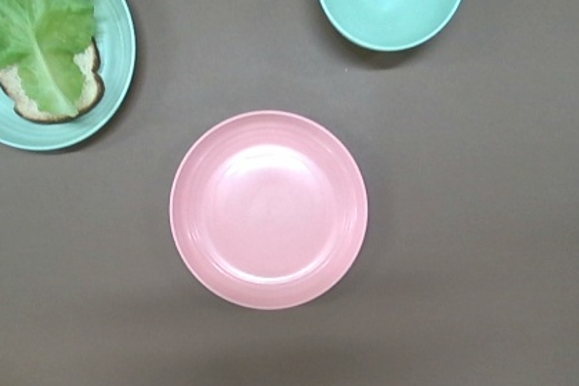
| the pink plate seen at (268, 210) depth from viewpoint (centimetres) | 55.4 |
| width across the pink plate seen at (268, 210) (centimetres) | 19.8 |
